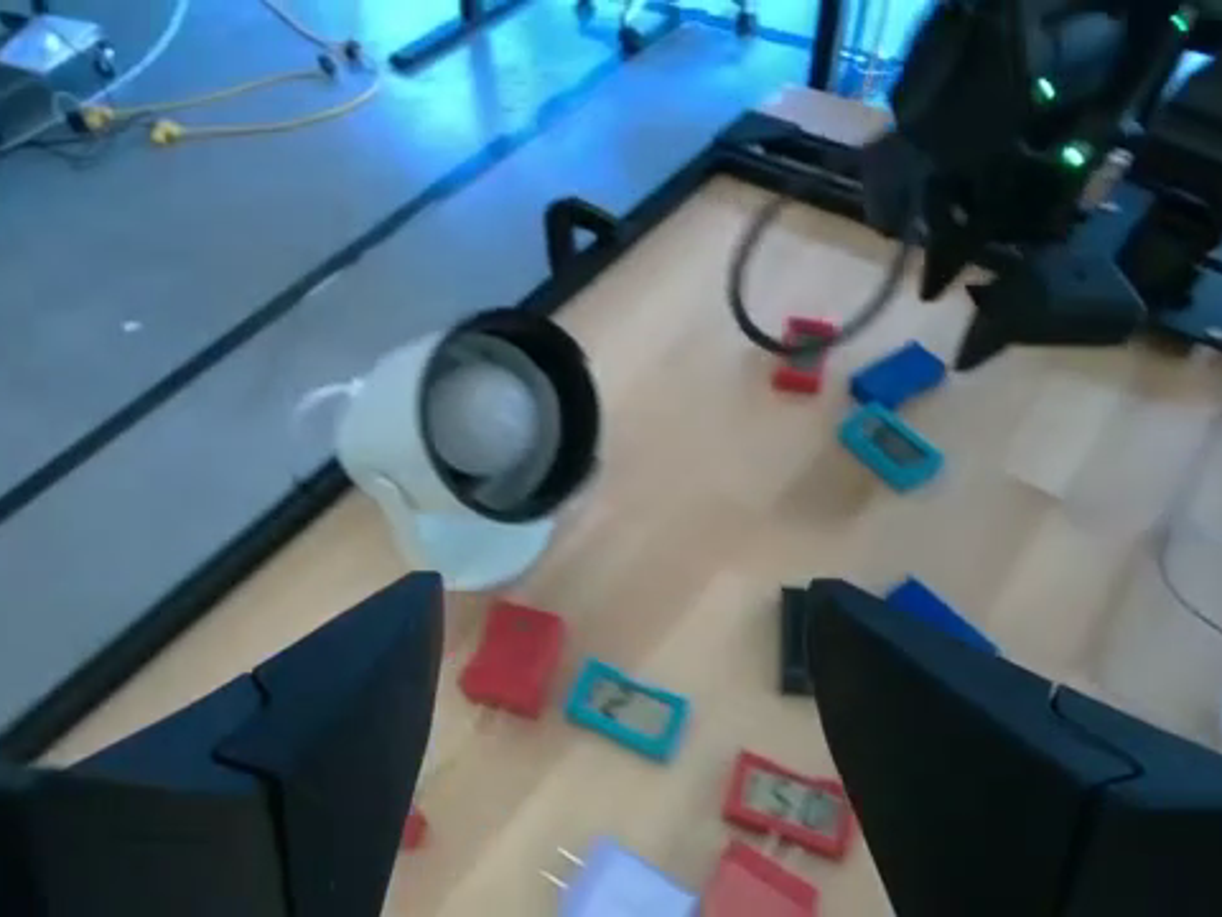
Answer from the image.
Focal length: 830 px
A gripper closing on the red plug block located at 505,678 needs an opening of about 4.5 centimeters.
Straight-line distance, the red plug block located at 505,678 to the blue block located at 902,378: 35.6 centimeters.
Between the blue block located at 902,378 and the red plug block located at 505,678, the greater distance from the camera belongs to the blue block.
